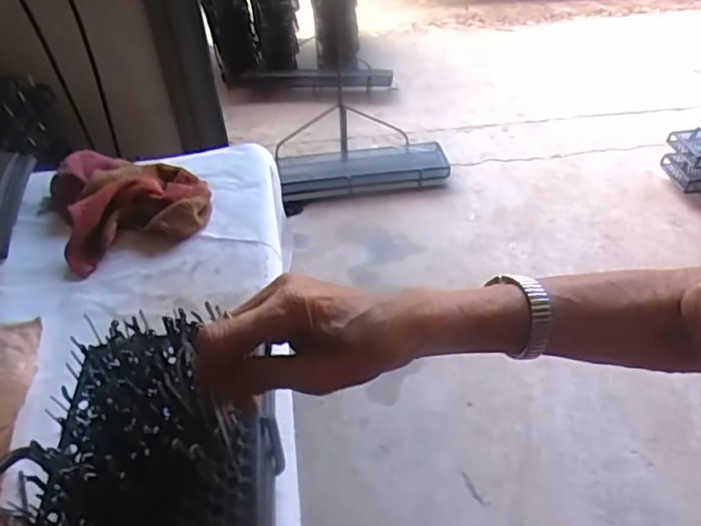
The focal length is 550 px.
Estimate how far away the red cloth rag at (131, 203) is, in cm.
71.0
